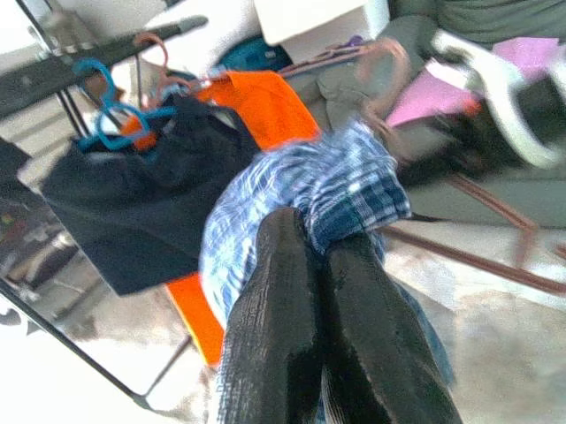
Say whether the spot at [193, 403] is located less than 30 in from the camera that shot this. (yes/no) No
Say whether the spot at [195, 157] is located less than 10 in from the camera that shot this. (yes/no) No
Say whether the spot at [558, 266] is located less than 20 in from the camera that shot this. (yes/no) No
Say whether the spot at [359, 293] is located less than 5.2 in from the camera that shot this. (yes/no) Yes
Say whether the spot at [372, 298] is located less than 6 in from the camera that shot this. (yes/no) Yes
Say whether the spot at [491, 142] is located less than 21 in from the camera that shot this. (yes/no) Yes
